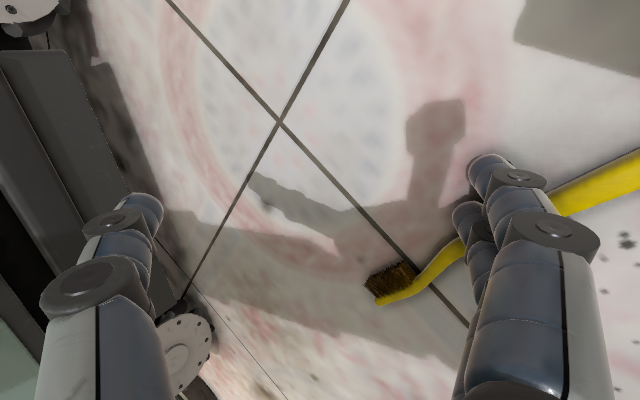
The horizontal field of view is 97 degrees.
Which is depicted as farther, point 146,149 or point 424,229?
point 146,149

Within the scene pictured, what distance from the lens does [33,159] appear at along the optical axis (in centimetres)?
22.0

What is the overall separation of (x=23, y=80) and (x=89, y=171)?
0.079 metres

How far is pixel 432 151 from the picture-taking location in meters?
0.138

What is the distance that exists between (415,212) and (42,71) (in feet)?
0.983

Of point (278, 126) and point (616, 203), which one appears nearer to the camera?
point (616, 203)

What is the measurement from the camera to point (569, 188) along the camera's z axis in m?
0.107

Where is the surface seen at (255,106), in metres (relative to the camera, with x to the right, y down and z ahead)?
(-0.043, -0.063, 0.190)

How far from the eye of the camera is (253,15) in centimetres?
16.2

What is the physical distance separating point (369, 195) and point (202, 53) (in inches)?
5.97

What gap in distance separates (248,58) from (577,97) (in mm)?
165

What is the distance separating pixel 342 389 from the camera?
282 millimetres

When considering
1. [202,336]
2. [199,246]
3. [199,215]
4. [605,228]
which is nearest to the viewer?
[605,228]

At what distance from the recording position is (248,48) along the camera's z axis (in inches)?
6.84

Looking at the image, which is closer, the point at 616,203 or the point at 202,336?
the point at 616,203

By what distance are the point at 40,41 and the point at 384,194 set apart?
449 millimetres

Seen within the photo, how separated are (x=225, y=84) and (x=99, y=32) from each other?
16.5 cm

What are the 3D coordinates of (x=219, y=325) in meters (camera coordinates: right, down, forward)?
(-0.141, 0.176, 0.398)

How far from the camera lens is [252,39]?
0.169 meters

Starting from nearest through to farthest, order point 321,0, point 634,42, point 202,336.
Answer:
point 634,42
point 321,0
point 202,336

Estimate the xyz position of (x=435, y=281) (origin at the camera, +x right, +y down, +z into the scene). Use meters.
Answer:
(0.069, 0.048, 0.168)

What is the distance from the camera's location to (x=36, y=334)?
0.239 metres

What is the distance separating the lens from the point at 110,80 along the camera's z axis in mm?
283
